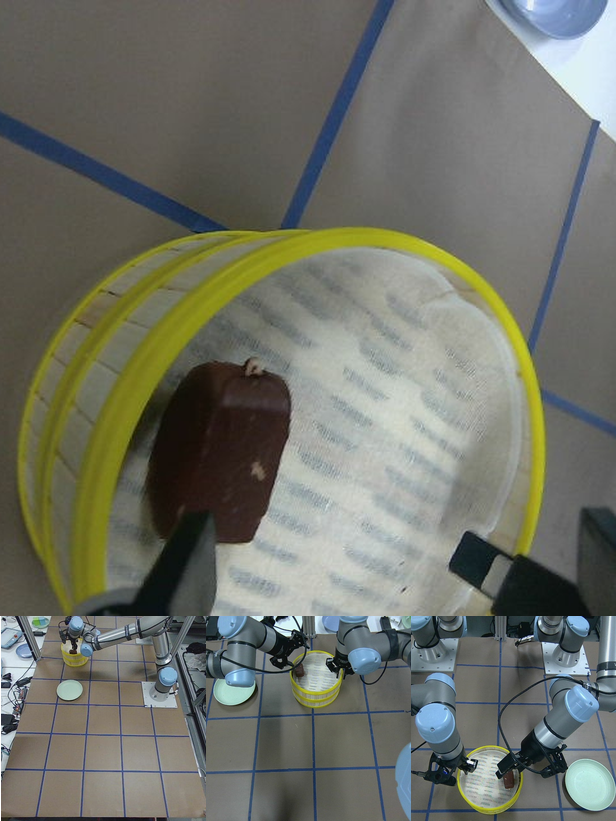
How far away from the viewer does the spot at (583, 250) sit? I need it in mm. 500 mm
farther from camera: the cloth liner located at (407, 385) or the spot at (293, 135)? the spot at (293, 135)
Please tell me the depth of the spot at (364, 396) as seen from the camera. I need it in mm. 276 mm
